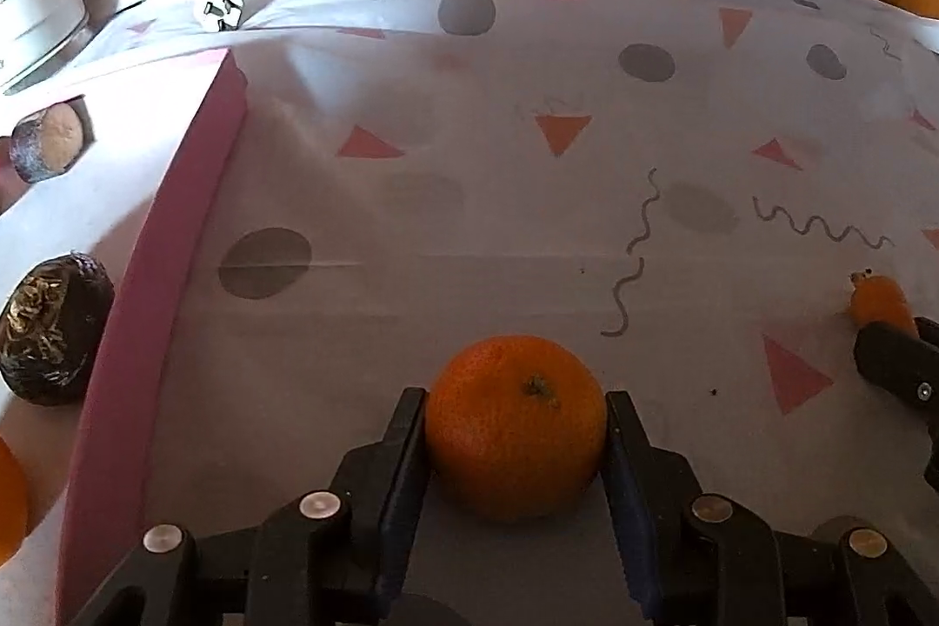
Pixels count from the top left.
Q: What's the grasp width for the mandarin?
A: 1.4 inches
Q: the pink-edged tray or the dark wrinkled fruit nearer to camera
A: the dark wrinkled fruit
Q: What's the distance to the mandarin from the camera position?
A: 3.7 inches
